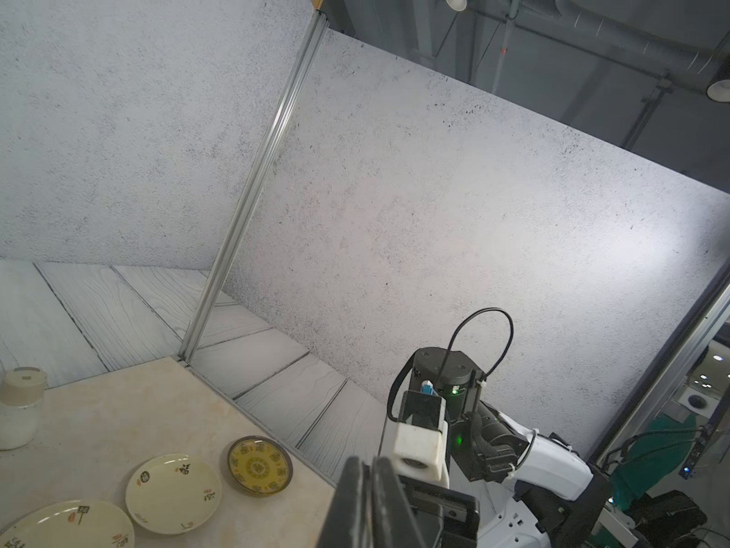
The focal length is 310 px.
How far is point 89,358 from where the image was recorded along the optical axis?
25.49 inches

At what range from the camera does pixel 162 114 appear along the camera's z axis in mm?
574

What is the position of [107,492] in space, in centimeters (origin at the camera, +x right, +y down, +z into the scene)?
(-41.9, 33.1, 47.0)

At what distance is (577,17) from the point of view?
1.88m

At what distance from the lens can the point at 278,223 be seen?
84.8 centimetres

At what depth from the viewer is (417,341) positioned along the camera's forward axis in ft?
2.45

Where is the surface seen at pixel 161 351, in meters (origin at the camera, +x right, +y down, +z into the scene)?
(-0.563, 0.204, 0.826)

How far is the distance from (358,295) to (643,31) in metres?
2.29

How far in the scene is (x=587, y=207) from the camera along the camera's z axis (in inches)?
25.95

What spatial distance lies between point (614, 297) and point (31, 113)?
1030 mm

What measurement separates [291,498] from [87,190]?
26.55 inches

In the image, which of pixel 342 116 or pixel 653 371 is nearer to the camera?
pixel 653 371

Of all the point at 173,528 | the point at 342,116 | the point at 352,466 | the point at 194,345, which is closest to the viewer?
the point at 352,466

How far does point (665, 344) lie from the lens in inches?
24.52

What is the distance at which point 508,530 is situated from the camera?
45.5cm

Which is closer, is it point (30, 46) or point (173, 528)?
point (30, 46)

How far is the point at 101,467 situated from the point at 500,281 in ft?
2.75

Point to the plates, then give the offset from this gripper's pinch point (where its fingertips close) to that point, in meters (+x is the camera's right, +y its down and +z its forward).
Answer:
(174,493), offset (-0.336, 0.308, 0.422)
